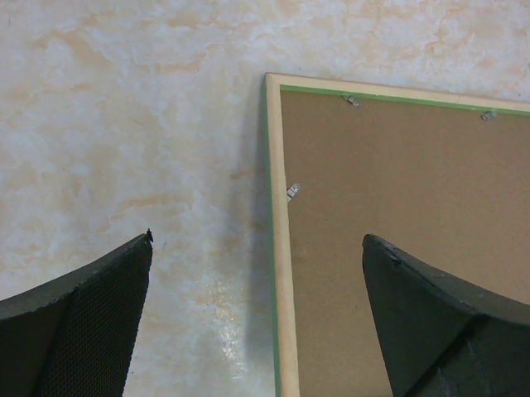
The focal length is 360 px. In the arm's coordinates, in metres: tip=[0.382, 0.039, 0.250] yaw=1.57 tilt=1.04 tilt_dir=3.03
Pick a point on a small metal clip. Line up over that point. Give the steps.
Small metal clip: at (294, 188)
Where the gripper would land: (219, 251)
Offset right in the picture: about 0.074 m
Offset up in the picture: about 0.065 m
Picture right, in the arm's axes = (cos(yaw), sin(yaw)) = (cos(1.57), sin(1.57)) = (0.001, 1.000)
Picture up, in the arm's axes = (-sin(yaw), cos(yaw)) = (-1.000, 0.001)
Move = offset right * picture right + offset up * picture up = 0.074 * (0.001, 1.000) + 0.065 * (-1.000, 0.001) = (-0.065, 0.074) m
Goal = tip + move = (0.382, 0.039) + (-0.065, 0.074) = (0.317, 0.113) m
Length of the move = sqrt((-0.065)^2 + 0.074^2) = 0.098 m
Lined up already (within 0.02 m)? 0.098 >= 0.02, so no
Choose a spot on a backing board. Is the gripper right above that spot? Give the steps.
Backing board: at (477, 190)
Where the gripper would land: (219, 251)
Offset right in the picture: about 0.303 m
Offset up in the picture: about 0.072 m
Picture right, in the arm's axes = (cos(yaw), sin(yaw)) = (cos(1.57), sin(1.57)) = (0.001, 1.000)
Picture up, in the arm's axes = (-sin(yaw), cos(yaw)) = (-1.000, 0.001)
Move = offset right * picture right + offset up * picture up = 0.303 * (0.001, 1.000) + 0.072 * (-1.000, 0.001) = (-0.072, 0.303) m
Goal = tip + move = (0.382, 0.039) + (-0.072, 0.303) = (0.310, 0.342) m
Length of the move = sqrt((-0.072)^2 + 0.303^2) = 0.311 m
Lined up (within 0.02 m)? 0.311 >= 0.02, so no
